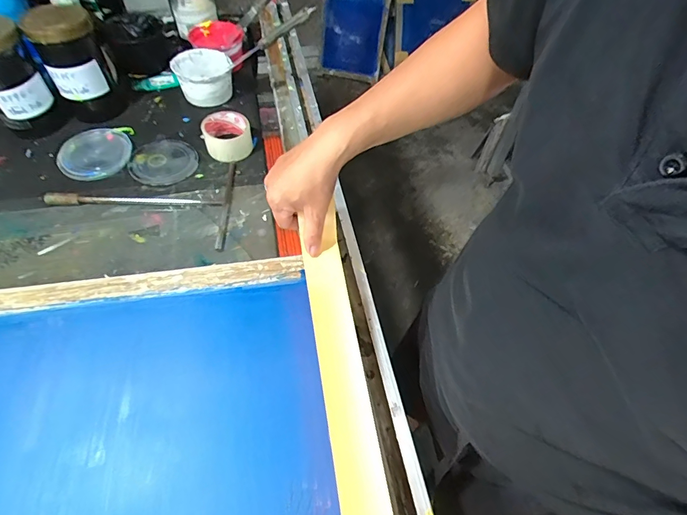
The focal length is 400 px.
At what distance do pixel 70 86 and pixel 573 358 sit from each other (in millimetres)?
864

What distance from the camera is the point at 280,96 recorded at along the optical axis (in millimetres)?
870

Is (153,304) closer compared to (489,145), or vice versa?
(153,304)

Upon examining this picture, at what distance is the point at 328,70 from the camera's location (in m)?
2.276

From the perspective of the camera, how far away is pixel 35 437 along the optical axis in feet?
1.318

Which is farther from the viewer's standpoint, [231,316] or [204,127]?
[204,127]

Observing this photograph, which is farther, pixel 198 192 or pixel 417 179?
pixel 417 179

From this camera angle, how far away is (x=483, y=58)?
16.25 inches

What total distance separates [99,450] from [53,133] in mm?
623

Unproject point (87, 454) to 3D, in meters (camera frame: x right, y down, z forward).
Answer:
(-0.252, 0.195, 0.397)

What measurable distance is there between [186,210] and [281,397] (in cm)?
37.3

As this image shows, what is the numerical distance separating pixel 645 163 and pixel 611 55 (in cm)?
6.6

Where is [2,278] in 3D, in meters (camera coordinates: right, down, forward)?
(-0.482, 0.030, 0.570)

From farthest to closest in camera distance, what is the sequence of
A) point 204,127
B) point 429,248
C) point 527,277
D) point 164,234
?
point 429,248 > point 204,127 > point 164,234 > point 527,277

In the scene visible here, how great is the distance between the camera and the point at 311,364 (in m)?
0.464

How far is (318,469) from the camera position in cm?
40.2

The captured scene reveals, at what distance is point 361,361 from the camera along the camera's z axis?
0.514 metres

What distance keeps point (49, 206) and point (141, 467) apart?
47.4cm

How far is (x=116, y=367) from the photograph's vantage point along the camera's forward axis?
0.450 m

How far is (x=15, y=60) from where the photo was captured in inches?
26.37

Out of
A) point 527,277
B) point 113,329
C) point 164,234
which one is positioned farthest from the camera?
point 164,234

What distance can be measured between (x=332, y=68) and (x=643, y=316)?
2.354m

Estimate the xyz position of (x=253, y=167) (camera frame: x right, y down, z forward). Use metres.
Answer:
(-0.162, -0.162, 0.727)
